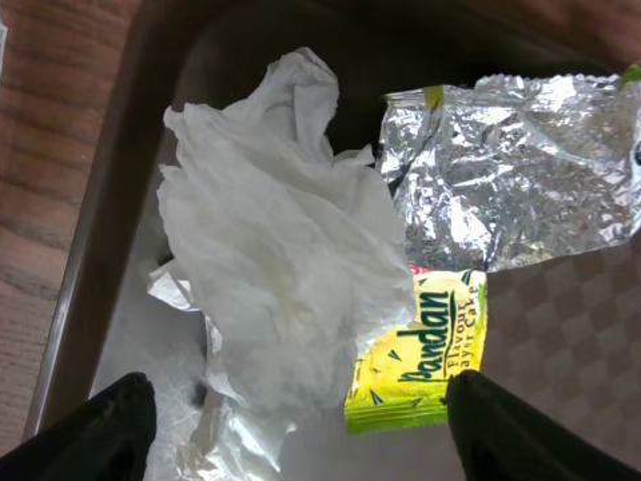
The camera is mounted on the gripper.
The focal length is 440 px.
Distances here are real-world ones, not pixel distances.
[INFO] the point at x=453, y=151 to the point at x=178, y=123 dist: 3.3 in
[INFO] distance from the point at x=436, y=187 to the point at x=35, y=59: 5.4 in
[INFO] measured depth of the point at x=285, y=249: 4.6 in
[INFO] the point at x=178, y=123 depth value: 4.5 in
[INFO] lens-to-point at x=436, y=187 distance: 5.6 in
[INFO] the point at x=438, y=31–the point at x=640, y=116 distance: 2.6 in
